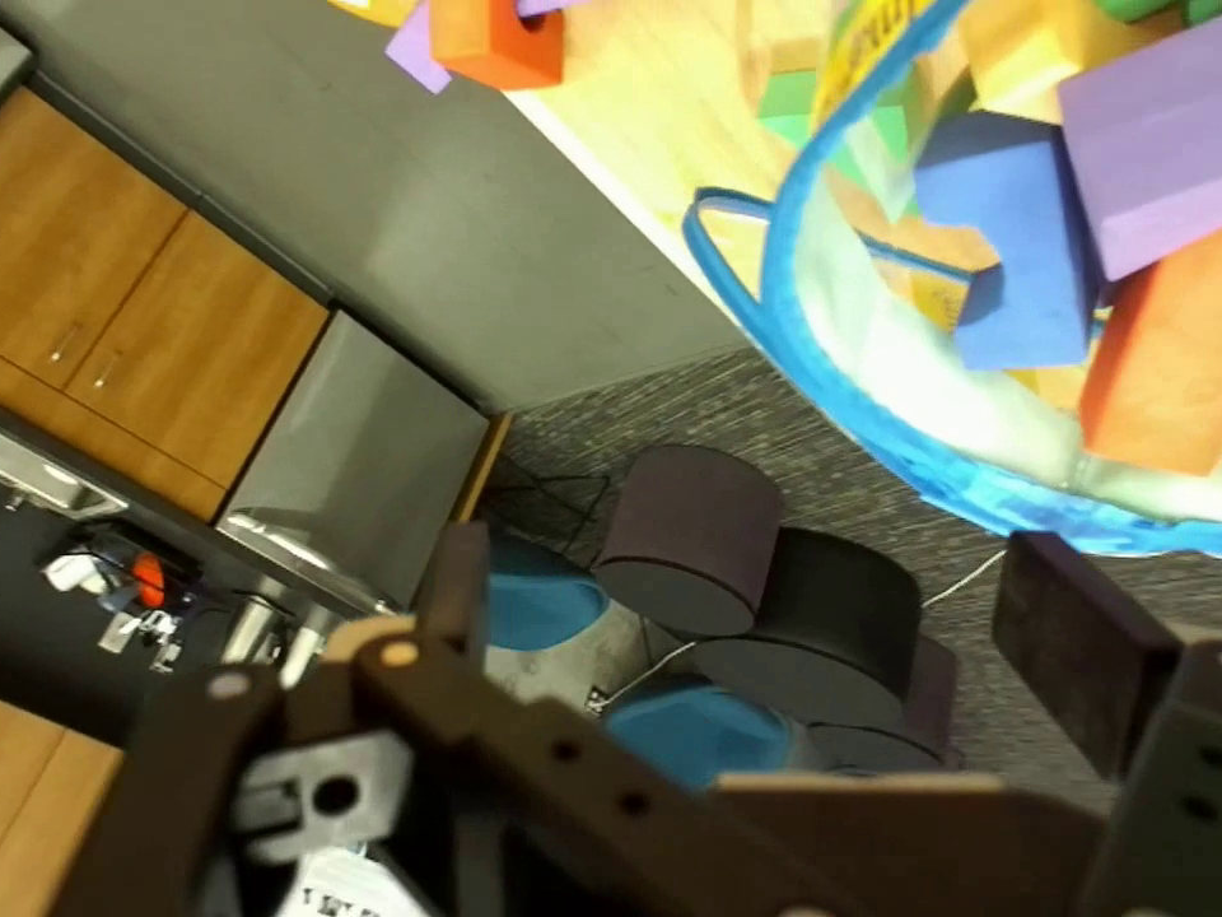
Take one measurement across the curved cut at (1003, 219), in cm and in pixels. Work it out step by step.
Real size ≈ 8.3 cm
Opposite edges: (974, 114), (1044, 367)
Apparent size = sqrt((1044 - 974)^2 + (367 - 114)^2) = 263 px
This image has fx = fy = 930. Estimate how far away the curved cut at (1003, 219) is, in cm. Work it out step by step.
Distance from the camera = focal length * real size / apparent size = 930 * 8.3 / 263 = 29.3 cm
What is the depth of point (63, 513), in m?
2.681
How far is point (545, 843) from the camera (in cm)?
8.3
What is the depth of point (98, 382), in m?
2.235
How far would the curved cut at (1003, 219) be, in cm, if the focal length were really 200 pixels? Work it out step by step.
Distance from the camera = focal length * real size / apparent size = 200 * 8.3 / 263 = 6.3 cm
